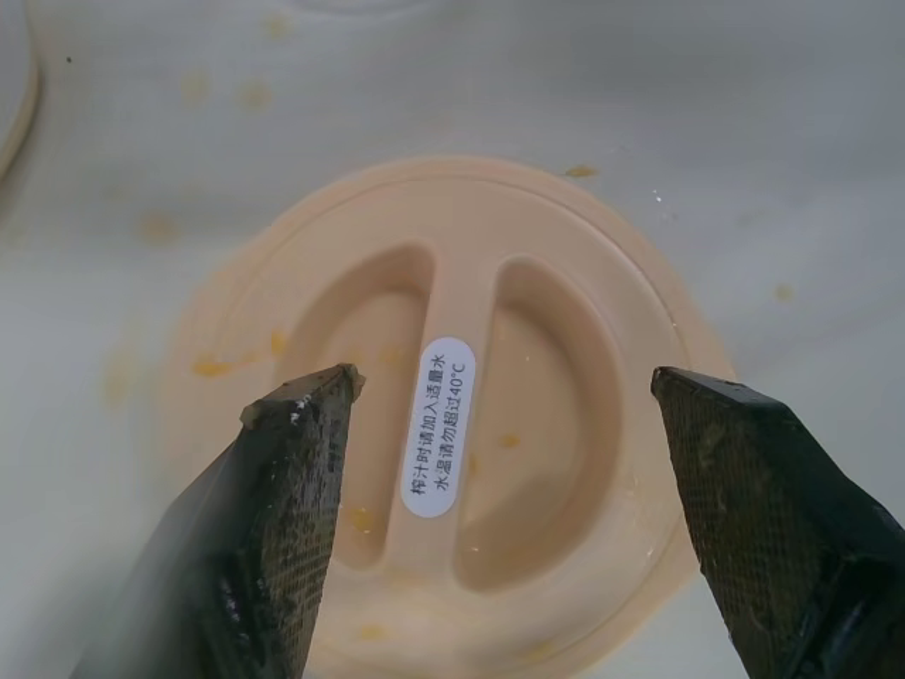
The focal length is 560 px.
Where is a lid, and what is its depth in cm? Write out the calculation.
Pixel: (433, 423)
Endpoints: (304, 199), (613, 646)
Size in pixels = sqrt((613 - 304)^2 + (646 - 199)^2) = 543 px
True size ≈ 13.1 cm
Distance from the camera = focal length * true size / size in pixels = 560 * 13.1 / 543 = 13.5 cm
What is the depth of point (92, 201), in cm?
17.2
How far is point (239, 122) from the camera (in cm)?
17.4
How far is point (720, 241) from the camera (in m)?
0.156
